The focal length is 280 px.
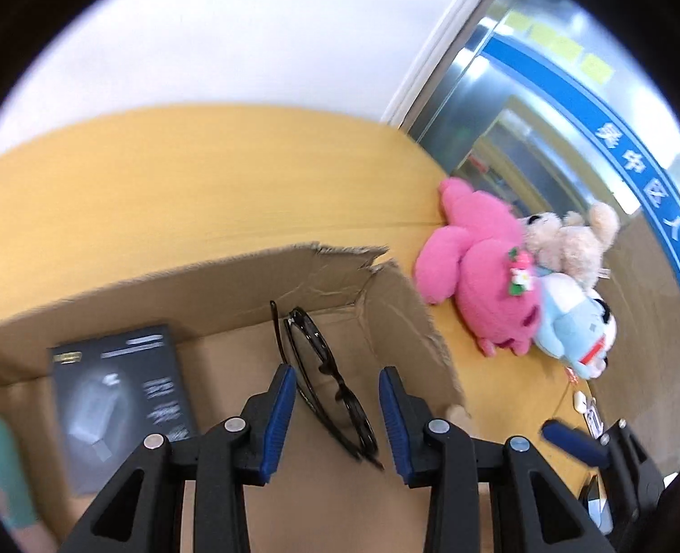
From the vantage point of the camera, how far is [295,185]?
0.37 m

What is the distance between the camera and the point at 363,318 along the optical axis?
0.902 feet

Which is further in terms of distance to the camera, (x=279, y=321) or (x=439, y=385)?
(x=279, y=321)

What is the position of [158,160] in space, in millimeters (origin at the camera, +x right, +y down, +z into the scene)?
(-254, -171, 308)

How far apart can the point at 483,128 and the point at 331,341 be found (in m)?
0.67

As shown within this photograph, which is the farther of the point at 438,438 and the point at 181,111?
the point at 181,111

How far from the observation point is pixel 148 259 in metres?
0.23

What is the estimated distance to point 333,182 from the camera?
0.41 metres

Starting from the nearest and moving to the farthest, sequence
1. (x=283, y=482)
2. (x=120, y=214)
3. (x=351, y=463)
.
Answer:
(x=283, y=482) < (x=351, y=463) < (x=120, y=214)

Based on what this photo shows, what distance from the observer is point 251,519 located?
0.13m

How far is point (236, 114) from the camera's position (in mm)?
448

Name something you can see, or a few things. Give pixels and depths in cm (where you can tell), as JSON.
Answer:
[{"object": "cardboard box", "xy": [379, 311], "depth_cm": 26.3}, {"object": "black product box", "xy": [118, 402], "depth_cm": 11.6}, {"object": "beige bear", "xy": [569, 243], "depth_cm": 31.7}, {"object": "light blue toy", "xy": [575, 333]}, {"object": "yellow table", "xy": [199, 175], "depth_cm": 31.6}, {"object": "pink plush", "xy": [483, 275], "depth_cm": 29.6}]

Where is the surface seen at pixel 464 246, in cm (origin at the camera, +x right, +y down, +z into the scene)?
(16.4, -4.2, 34.3)

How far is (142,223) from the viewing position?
24.5cm

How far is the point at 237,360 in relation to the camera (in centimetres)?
20.5

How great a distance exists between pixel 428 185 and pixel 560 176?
12.51 inches

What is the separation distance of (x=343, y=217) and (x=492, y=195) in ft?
1.55

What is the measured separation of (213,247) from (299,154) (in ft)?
0.80
